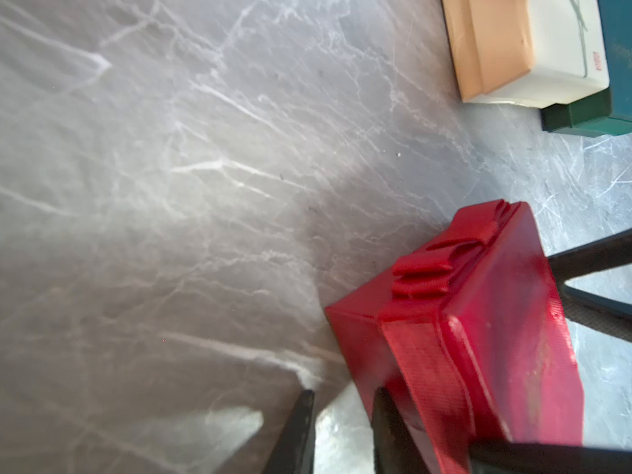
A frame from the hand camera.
Input: What's the z-distance of the dark green box seen at column 619, row 70 from the camera (meters)? Digits only.
Output: 0.161
Input: Tell me the distance between the camera and the tan-and-cream box seen at column 527, row 37. Measure in meters. Digits only.
Output: 0.110
Input: What's the range from the camera to pixel column 334, row 141 (meters)? Digits only.
Output: 0.110
Input: Estimate the camera's range to pixel column 39, row 274. Measure in meters. Digits only.
Output: 0.073
Input: How far into the scene is pixel column 553, row 81, counting from the camera (meters)? Digits only.
Output: 0.125
Input: Guess how far pixel column 521, row 40 is from the lens. Measure in meters. Digits only.
Output: 0.111
Input: Find the depth of pixel column 254, row 35. Measure in meters. Digits only.
Output: 0.099
Input: What's the depth to pixel column 351, row 93 (meters)? Digits only.
Output: 0.115
